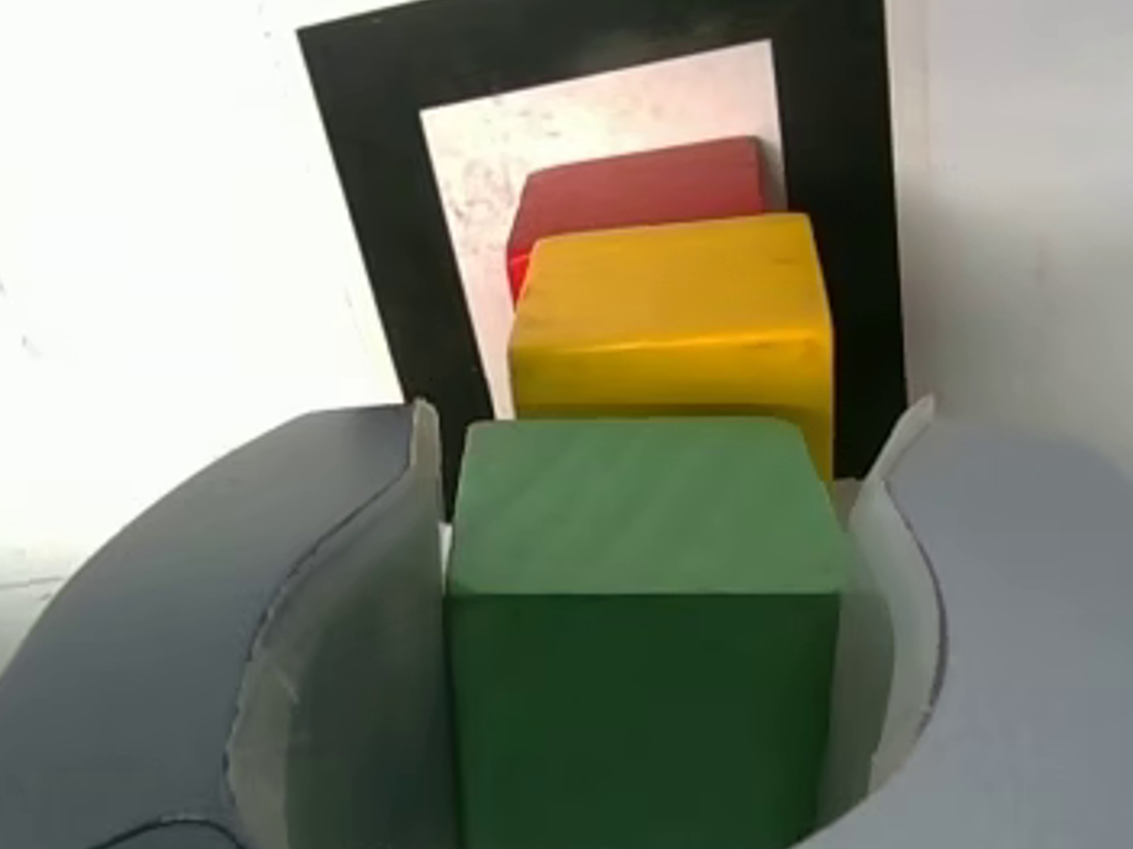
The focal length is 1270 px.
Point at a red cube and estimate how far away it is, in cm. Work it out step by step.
Location: (711, 179)
Opposite edges: (507, 243), (759, 152)
Apparent size = √((759 - 507)² + (243 - 152)²) = 268 px
Actual size ≈ 4.6 cm
Distance = focal length × actual size / apparent size = 1270 × 4.6 / 268 = 21.8 cm
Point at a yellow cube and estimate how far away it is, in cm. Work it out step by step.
Location: (647, 321)
Opposite edges: (511, 347), (831, 347)
Apparent size = 831 - 511 = 320 px
Actual size ≈ 3.9 cm
Distance = focal length × actual size / apparent size = 1270 × 3.9 / 320 = 15.5 cm
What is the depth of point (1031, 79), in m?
0.205
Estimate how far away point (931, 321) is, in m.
0.232
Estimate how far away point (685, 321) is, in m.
0.157
